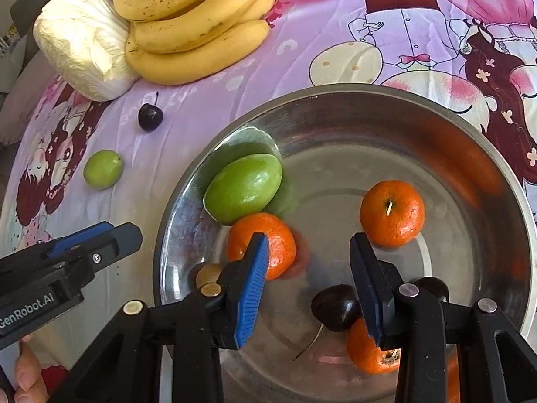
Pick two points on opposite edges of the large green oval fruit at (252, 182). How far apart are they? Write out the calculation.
Physical size ≈ 5.7 cm
Opposite edges: (204, 206), (282, 169)
Size in the image = sqrt((282 - 204)^2 + (206 - 169)^2) = 86 px
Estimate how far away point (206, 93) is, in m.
0.240
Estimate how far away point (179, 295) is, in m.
0.153
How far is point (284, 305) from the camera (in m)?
0.156
